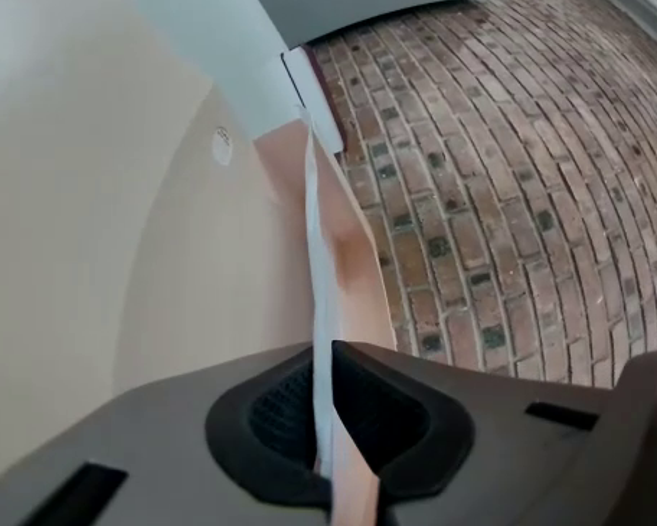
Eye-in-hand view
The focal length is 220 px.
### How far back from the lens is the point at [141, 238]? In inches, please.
3.0 in.

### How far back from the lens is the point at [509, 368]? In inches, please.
13.3 in.

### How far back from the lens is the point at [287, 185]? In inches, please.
7.8 in.

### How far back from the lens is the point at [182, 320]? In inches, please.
3.5 in.

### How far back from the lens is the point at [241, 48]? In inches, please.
6.9 in.

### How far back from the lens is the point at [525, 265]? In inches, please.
13.8 in.

